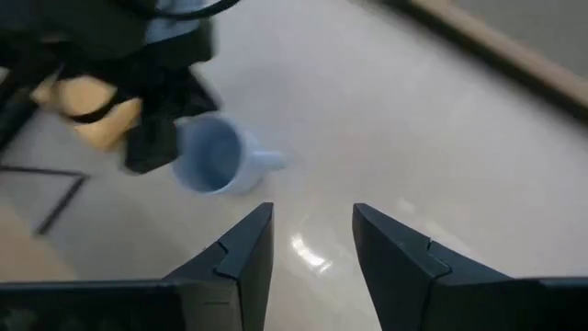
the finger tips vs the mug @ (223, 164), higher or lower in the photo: Lower.
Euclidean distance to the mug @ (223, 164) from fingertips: 301 millimeters.
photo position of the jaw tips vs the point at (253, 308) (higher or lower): Higher.
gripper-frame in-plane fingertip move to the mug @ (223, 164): Left 100 millimeters / down 80 millimeters.
